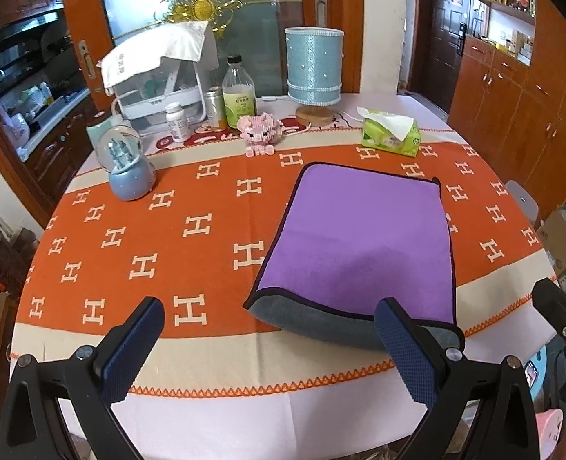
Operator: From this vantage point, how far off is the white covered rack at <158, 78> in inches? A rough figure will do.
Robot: 21 inches
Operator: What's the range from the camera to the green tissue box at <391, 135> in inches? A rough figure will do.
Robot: 19 inches
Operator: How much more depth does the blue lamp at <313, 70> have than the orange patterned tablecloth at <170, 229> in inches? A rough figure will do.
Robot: 3 inches
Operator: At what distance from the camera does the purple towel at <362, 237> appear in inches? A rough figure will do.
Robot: 15 inches
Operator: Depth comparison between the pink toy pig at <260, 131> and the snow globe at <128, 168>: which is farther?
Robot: the pink toy pig
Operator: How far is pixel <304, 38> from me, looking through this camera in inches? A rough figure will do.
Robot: 17 inches
